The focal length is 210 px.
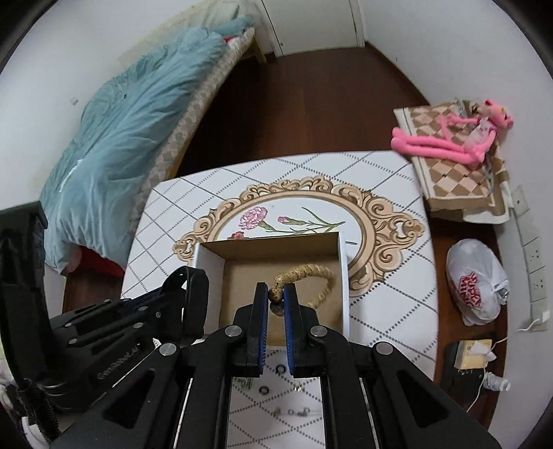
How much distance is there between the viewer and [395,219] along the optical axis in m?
0.271

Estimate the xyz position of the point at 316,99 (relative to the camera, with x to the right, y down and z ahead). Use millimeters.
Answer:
(258, -849, 1123)

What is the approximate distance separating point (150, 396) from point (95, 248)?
49.6cm

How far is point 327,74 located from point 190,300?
1737mm

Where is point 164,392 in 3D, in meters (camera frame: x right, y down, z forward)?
(-0.033, 0.047, 0.044)

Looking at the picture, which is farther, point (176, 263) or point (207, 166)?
point (207, 166)

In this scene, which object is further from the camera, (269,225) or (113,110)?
(113,110)

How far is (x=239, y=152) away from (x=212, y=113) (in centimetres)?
62.5

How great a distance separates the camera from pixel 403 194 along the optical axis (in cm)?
28.0

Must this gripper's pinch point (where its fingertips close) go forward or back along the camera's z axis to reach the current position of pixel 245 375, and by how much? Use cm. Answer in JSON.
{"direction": "back", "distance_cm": 6.4}

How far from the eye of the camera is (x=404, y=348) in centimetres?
20.1

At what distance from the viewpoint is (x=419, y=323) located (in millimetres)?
207

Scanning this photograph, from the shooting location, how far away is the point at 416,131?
0.568m

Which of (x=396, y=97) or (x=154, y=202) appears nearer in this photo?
(x=154, y=202)

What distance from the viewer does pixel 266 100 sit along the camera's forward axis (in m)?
1.257

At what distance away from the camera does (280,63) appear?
1534 mm

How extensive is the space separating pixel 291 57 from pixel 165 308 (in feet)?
7.560

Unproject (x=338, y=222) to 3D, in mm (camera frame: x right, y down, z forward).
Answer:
(91, -18, 296)

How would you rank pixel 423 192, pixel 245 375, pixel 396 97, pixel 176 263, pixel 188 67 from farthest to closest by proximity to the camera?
pixel 396 97 > pixel 188 67 > pixel 423 192 > pixel 176 263 > pixel 245 375

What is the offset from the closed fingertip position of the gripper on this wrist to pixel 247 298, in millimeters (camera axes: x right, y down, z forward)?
(-39, 52, 158)

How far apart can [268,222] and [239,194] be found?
83 mm

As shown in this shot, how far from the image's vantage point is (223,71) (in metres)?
0.821

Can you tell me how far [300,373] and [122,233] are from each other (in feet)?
1.609

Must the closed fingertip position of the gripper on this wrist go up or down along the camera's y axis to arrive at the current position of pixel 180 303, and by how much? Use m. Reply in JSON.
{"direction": "down", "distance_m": 0.023}

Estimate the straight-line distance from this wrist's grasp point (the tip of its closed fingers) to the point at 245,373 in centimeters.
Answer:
6.7

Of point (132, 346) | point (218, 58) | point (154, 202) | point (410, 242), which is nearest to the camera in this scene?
point (132, 346)

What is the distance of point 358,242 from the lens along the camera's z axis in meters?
0.275
